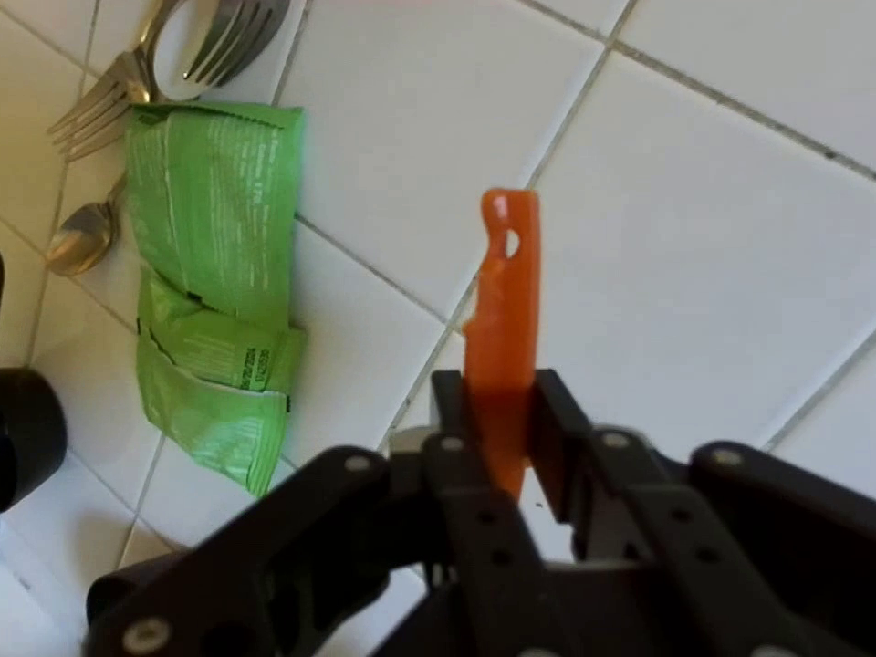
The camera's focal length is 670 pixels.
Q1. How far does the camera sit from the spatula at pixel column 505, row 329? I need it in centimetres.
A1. Roughly 15.7 centimetres

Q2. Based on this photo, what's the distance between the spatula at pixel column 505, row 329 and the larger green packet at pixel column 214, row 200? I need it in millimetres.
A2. Roughly 174 millimetres

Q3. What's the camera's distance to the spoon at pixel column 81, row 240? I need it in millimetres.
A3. Roughly 355 millimetres

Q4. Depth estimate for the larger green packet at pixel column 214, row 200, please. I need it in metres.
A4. Roughly 0.288 metres

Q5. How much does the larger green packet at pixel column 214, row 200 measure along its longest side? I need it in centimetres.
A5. Roughly 17.4 centimetres

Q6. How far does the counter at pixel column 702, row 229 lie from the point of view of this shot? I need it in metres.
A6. Roughly 0.213 metres

